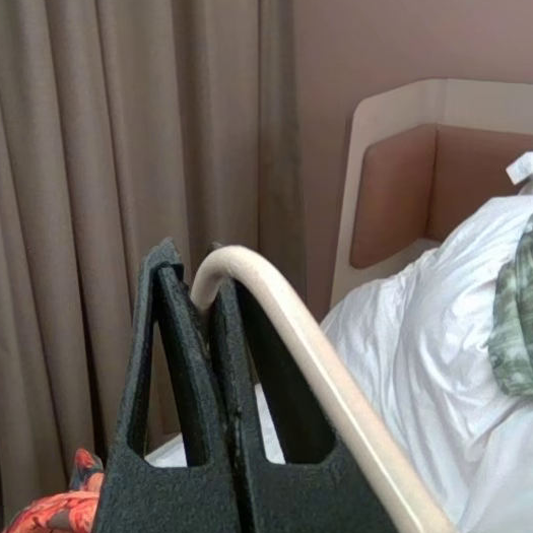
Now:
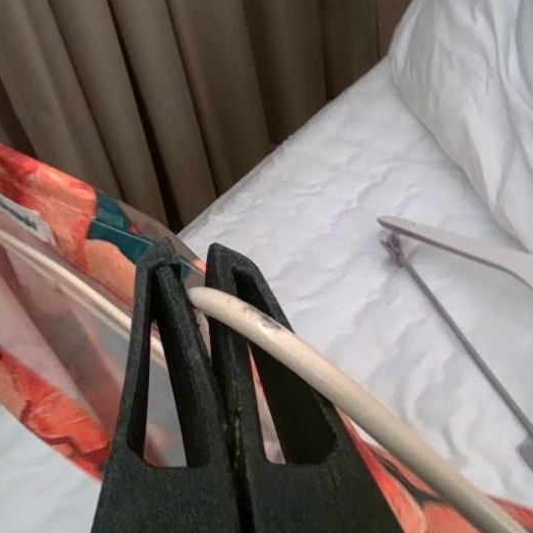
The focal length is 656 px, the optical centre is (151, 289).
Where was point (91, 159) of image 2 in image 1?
[36, 396]
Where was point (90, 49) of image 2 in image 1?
[55, 302]
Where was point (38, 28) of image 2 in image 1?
[13, 280]
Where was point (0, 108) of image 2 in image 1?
out of view
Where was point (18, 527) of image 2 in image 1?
out of view
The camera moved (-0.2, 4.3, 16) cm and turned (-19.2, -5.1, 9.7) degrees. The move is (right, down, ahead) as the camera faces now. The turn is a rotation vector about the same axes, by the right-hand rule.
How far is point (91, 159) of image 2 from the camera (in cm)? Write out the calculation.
In image 1: (36, 396)
Lens distortion: small
Without the rotation = (36, 396) rotated by (19.2, 5.1, -9.7) degrees = (97, 188)
Parallax in y = 188 - 159 = 29 px
Pixels from centre = 188 - 289 = -101 px
Depth = (focal length · move down - pixels from centre · move ahead) / parallax = (656 · 4.3 - (-101) · 16) / 29 = (2820.8 - (-1616)) / 29 = 4436.8 / 29 = 153.0 cm
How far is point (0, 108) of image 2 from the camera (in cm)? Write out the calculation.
In image 1: out of view, so can't triangulate
Depth by eye ≈ 153.9 cm
